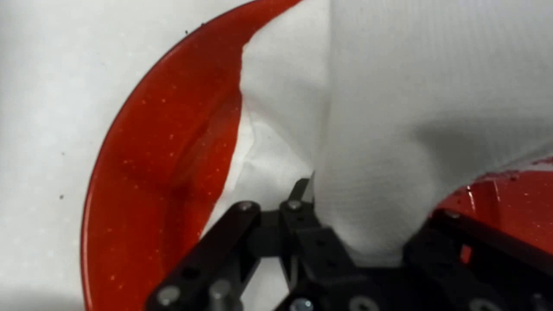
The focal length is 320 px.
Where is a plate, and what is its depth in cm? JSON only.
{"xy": [143, 172], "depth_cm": 16.1}
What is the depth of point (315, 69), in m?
0.13
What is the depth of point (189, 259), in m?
0.10
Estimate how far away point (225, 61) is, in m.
0.18
